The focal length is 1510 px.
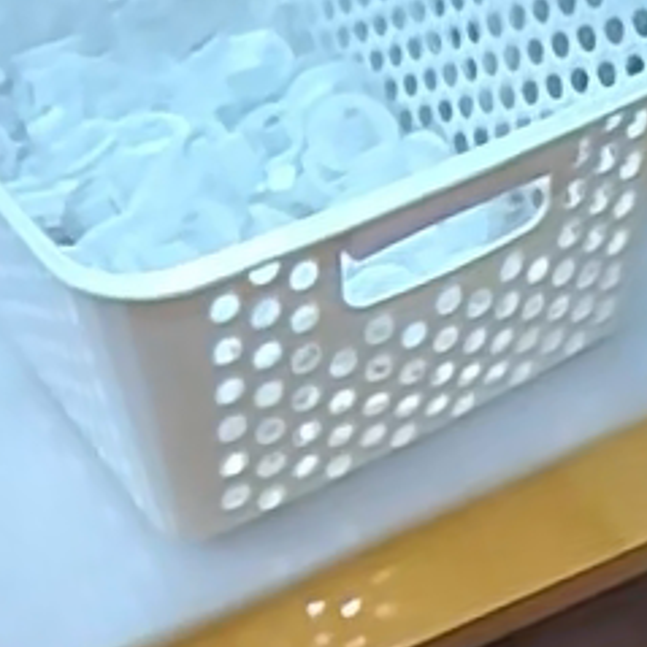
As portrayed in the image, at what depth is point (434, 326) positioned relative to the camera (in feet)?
1.382

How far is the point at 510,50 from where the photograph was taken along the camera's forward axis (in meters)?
0.514

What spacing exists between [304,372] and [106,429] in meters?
0.069

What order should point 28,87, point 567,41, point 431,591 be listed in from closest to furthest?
point 431,591 → point 567,41 → point 28,87

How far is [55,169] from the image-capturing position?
0.535m

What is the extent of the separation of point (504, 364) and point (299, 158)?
12.9 cm

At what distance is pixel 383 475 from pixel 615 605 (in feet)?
0.256

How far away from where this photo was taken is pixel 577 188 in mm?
434

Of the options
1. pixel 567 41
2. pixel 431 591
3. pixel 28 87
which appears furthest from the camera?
pixel 28 87

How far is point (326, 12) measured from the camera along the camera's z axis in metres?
0.599

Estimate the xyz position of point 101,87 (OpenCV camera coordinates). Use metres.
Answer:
(-0.084, -0.089, 0.570)

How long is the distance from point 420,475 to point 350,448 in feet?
0.117

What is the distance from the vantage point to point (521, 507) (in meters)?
0.449

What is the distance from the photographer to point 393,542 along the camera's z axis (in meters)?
0.442

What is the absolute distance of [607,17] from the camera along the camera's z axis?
0.470 m

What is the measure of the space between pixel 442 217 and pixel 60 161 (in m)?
0.195

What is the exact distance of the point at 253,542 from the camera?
1.439ft

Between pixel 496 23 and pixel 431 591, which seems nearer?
pixel 431 591

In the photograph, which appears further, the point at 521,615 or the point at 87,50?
the point at 87,50

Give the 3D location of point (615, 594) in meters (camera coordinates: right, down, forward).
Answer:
(0.086, 0.079, 0.444)

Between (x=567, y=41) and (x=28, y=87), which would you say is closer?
(x=567, y=41)

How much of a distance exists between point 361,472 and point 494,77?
15.6 centimetres

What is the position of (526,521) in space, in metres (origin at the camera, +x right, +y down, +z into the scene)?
(0.060, 0.058, 0.446)
